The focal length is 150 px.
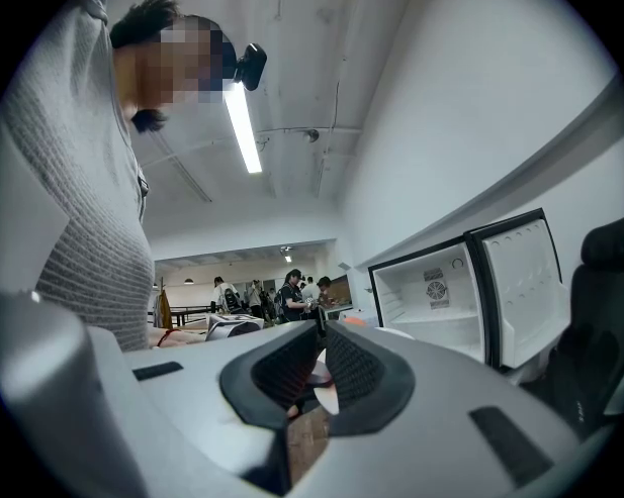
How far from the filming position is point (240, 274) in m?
4.62

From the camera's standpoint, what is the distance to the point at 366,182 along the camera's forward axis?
2093 mm

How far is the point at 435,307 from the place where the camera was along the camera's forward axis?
55.3cm

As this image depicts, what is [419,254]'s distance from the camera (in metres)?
0.47

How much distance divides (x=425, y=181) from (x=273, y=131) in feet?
6.11

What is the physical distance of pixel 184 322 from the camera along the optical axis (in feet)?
9.03

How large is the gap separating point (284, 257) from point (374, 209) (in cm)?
343.9

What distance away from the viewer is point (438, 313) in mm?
522

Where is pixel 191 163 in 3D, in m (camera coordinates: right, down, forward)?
(-2.109, -1.495, 2.067)

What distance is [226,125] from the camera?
1.51 metres

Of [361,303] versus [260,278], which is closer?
[361,303]

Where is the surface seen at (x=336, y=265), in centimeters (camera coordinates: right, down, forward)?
(60.9, 40.7, 379.0)

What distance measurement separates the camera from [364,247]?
2516mm

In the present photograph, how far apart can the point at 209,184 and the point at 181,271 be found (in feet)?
11.52

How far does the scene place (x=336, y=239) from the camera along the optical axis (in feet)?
11.30

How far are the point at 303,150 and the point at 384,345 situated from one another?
9.109 ft

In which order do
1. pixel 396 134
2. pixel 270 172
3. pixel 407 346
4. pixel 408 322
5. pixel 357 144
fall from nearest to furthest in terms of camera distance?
pixel 407 346 → pixel 408 322 → pixel 396 134 → pixel 357 144 → pixel 270 172

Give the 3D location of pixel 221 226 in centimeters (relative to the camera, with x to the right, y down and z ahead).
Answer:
(-203.4, -50.0, 316.4)

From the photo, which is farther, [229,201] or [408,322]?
[229,201]

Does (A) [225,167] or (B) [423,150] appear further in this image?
(A) [225,167]

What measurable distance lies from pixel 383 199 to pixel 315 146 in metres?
1.43

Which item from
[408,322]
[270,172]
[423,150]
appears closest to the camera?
[408,322]

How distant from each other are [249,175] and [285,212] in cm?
112.7
